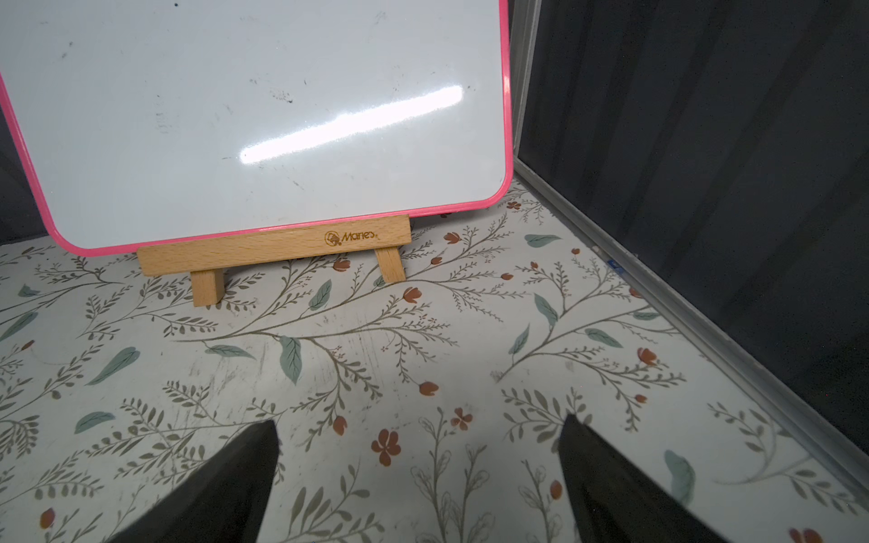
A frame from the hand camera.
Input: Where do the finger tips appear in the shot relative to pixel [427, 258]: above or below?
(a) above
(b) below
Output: b
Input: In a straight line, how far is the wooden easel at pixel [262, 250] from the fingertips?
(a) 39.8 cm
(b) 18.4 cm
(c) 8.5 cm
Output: b
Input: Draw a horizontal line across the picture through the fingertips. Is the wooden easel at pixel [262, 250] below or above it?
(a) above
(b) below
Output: a
